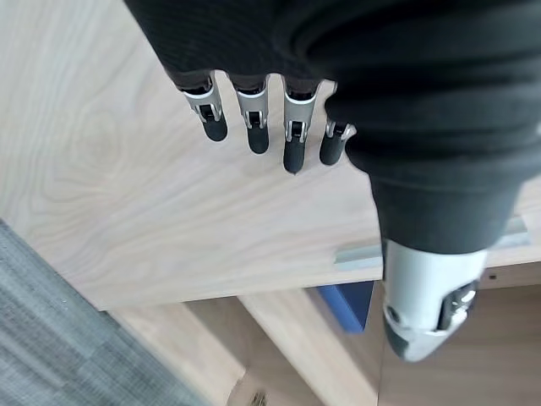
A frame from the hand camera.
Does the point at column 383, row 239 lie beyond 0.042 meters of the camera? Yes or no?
yes
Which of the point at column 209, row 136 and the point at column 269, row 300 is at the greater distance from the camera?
the point at column 269, row 300
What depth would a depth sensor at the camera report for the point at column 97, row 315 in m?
0.594 meters
